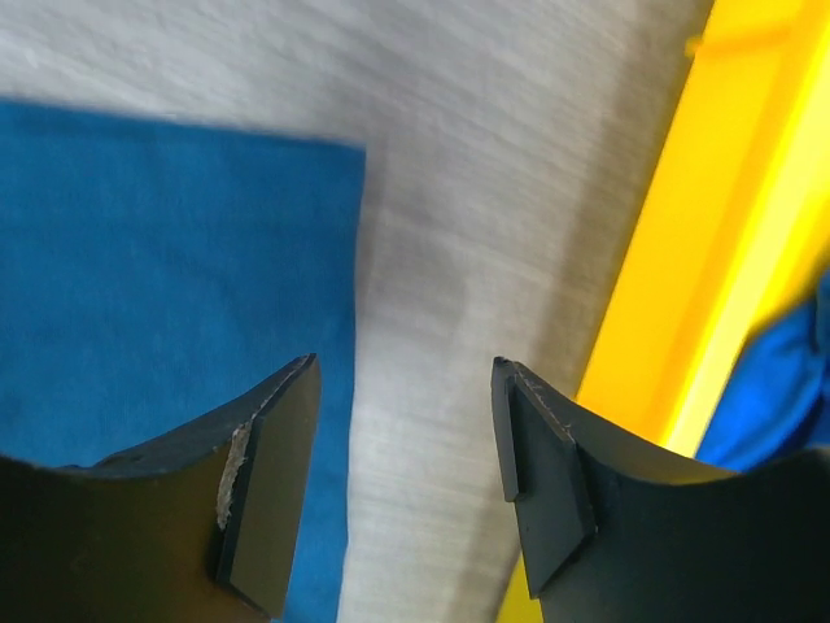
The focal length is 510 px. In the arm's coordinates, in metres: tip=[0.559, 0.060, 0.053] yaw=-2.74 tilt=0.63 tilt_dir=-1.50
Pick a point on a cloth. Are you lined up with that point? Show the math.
Cloth: at (177, 258)
Where the gripper would land, going straight down: (389, 341)
Error right in the picture: about -0.065 m
Error up in the picture: about 0.031 m
Picture right, in the arm's axes = (cos(yaw), sin(yaw)) = (cos(-2.74), sin(-2.74)) = (-0.920, -0.391)
Picture up, in the arm's axes = (-sin(yaw), cos(yaw)) = (0.391, -0.920)
Move = error right * picture right + error up * picture up = -0.065 * (-0.920, -0.391) + 0.031 * (0.391, -0.920) = (0.072, -0.003) m
Goal = tip + move = (0.559, 0.060) + (0.072, -0.003) = (0.631, 0.057) m
Length of the move = sqrt(0.072^2 + (-0.003)^2) = 0.072 m
Lined up (within 0.02 m)? 0.072 >= 0.02, so no
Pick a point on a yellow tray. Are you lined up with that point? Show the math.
Yellow tray: at (730, 243)
Where the gripper would land, going straight down: (389, 341)
Error right in the picture: about 0.083 m
Error up in the picture: about 0.040 m
Picture right, in the arm's axes = (cos(yaw), sin(yaw)) = (cos(-2.74), sin(-2.74)) = (-0.920, -0.391)
Picture up, in the arm's axes = (-sin(yaw), cos(yaw)) = (0.391, -0.920)
Move = error right * picture right + error up * picture up = 0.083 * (-0.920, -0.391) + 0.040 * (0.391, -0.920) = (-0.061, -0.069) m
Goal = tip + move = (0.559, 0.060) + (-0.061, -0.069) = (0.498, -0.009) m
Length of the move = sqrt((-0.061)^2 + (-0.069)^2) = 0.092 m
Lined up (within 0.02 m)? 0.092 >= 0.02, so no
